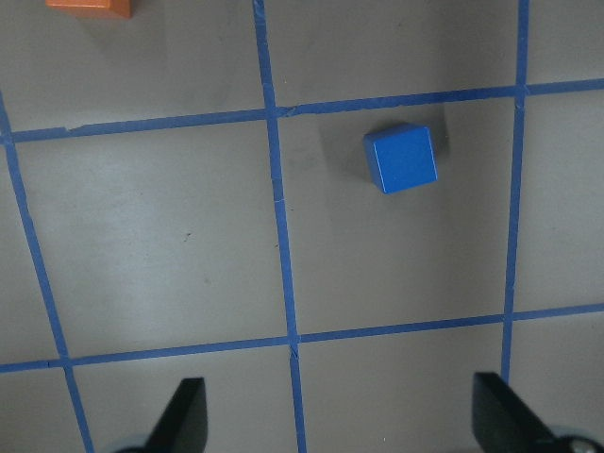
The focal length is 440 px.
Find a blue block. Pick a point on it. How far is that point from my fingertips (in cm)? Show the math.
Where the fingertips would meet: at (336, 384), depth: about 16.0 cm
Blue block: at (399, 151), depth: about 37.6 cm
Ahead = object depth - fingertip depth = 37.6 - 16.0 = 21.6 cm
Right of the fingertips: about 7.0 cm
Down from the fingertips: about -12.2 cm
Total distance = sqrt(ahead^2 + right^2 + down^2) = sqrt(21.6^2 + 7.0^2 + (-12.2)^2) = 25.8 cm
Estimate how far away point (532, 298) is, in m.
0.48
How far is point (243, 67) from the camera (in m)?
0.40
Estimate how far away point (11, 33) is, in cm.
38.1
